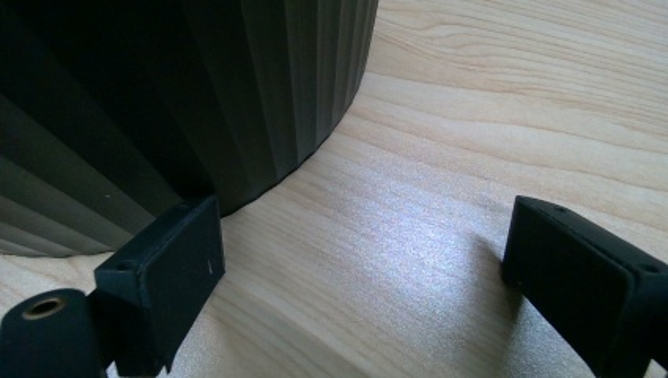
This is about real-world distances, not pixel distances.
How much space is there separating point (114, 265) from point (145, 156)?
0.076 feet

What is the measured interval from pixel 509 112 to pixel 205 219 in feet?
0.376

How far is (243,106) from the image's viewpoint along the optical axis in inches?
2.85

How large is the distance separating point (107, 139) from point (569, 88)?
15.6 cm

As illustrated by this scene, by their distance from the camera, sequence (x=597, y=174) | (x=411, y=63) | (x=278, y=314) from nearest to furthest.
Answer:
(x=278, y=314), (x=597, y=174), (x=411, y=63)

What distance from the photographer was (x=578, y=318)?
0.067 m

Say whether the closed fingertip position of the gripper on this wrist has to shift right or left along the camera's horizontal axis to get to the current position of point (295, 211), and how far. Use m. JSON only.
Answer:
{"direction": "left", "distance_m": 0.021}

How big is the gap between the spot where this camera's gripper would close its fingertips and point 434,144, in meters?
0.037

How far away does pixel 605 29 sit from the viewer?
5.95 inches

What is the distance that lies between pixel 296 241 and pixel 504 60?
4.49 inches

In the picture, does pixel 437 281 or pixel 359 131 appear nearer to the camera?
pixel 437 281

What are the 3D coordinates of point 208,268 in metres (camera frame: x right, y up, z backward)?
(-0.028, -0.018, -0.078)

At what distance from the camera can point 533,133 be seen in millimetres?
124

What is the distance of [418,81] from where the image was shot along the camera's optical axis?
5.38 inches

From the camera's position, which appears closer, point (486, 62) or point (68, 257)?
point (68, 257)

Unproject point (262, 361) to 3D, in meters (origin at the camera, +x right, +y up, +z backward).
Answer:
(-0.019, -0.046, -0.090)

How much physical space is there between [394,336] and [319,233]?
0.119 ft

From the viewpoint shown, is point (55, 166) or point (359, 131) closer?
point (55, 166)

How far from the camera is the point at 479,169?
0.385 ft

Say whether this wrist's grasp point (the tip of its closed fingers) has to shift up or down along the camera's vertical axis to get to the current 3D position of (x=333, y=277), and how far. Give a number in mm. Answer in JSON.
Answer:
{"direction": "down", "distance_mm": 20}

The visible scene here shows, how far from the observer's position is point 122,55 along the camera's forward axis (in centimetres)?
5.0

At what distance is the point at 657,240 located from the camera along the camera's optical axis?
4.13 inches

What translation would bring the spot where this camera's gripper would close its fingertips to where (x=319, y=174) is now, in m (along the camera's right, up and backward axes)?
(-0.014, 0.012, -0.004)

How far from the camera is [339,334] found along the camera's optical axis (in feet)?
0.305

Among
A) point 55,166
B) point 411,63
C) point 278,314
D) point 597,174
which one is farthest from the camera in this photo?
point 411,63

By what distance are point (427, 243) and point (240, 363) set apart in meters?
0.063

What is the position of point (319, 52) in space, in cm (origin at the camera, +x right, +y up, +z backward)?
(-0.3, 2.8, -7.1)
